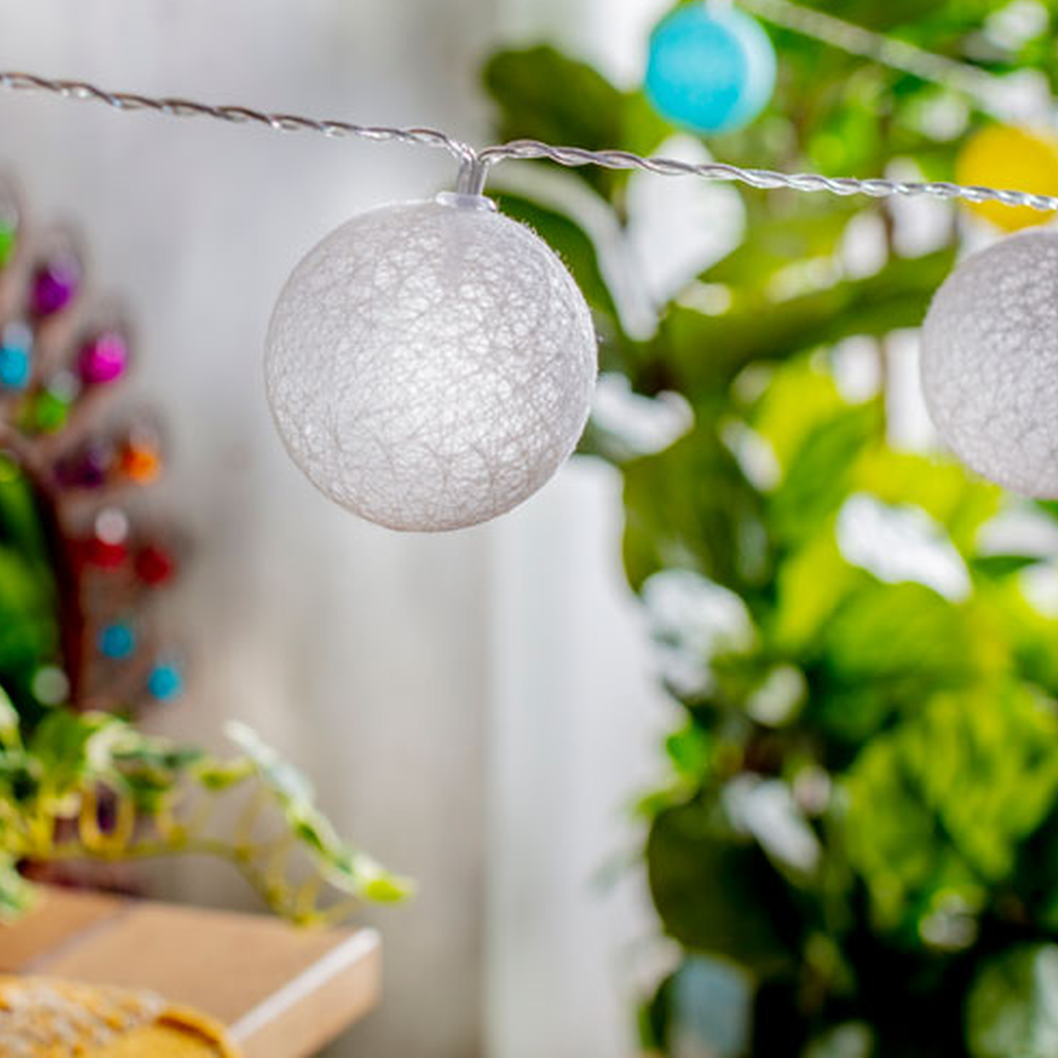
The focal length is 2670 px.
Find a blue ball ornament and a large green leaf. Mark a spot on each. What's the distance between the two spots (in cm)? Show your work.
Blue ball ornament: pixel (710, 68), depth ≈ 113.6 cm
Large green leaf: pixel (792, 325), depth ≈ 127.9 cm
Difference across the image ≈ 11.9 cm
Depth difference = 127.9 - 113.6 = 14.3 cm
Distance = √(difference across the image² + depth difference²) = √(11.9² + 14.3²) = 18.6 cm
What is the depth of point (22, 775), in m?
0.94
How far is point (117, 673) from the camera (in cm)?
125.6
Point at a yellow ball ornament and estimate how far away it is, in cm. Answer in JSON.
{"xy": [1017, 172], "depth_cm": 120.5}
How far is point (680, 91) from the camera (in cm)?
114.6
